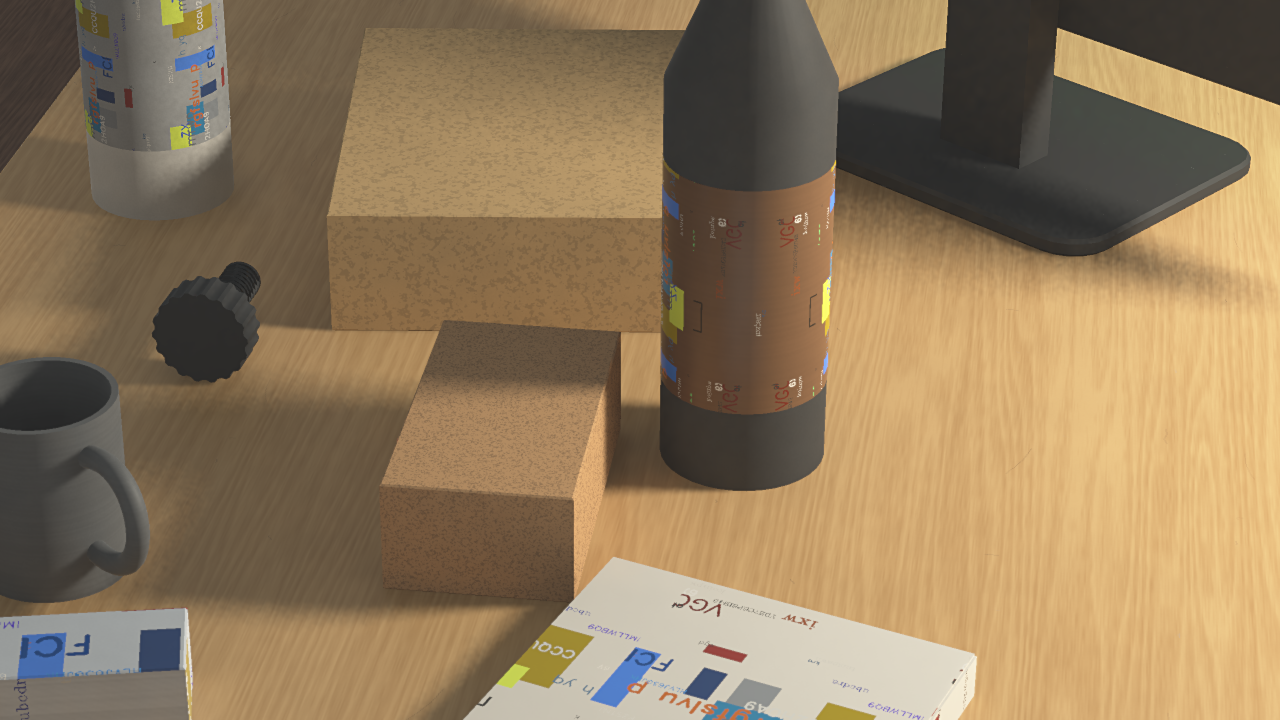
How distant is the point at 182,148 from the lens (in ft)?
5.356

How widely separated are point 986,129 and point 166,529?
1.782 ft

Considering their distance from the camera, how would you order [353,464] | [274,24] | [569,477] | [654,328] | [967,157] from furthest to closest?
1. [274,24]
2. [967,157]
3. [654,328]
4. [353,464]
5. [569,477]

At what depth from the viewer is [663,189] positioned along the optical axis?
137.5 centimetres

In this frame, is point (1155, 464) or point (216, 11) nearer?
point (1155, 464)

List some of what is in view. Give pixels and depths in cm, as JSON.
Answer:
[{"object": "mug", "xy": [65, 483], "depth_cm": 130.3}]

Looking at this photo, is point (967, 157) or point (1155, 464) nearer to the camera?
point (1155, 464)

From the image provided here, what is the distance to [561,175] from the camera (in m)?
1.551

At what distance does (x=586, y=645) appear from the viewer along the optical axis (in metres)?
1.267

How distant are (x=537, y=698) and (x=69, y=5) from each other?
8.804 ft

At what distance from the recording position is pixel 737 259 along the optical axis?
1.356 metres

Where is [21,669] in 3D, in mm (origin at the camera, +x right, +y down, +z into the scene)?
(-242, 121, 1224)

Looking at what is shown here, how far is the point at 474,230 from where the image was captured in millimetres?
1516

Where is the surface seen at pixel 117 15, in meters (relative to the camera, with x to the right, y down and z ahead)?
(-0.266, -0.175, 1.594)

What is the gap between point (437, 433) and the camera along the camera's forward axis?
53.22 inches

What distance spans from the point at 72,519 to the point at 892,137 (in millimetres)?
587

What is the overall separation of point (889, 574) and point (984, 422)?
5.60 inches

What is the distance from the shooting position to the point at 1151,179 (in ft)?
5.501
